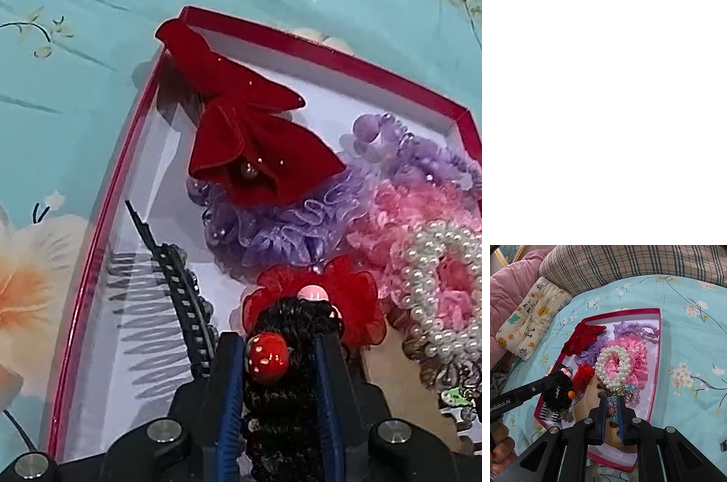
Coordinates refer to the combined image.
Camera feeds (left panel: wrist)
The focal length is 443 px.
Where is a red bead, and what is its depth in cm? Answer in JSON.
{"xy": [267, 348], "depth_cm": 11.6}
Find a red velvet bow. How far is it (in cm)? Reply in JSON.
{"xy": [247, 138], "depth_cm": 17.6}
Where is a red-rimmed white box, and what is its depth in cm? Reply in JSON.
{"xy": [470, 138], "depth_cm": 28.4}
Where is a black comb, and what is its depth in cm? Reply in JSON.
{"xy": [178, 293], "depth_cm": 16.9}
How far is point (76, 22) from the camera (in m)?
0.23
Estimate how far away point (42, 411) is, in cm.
13.4
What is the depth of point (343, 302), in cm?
16.3
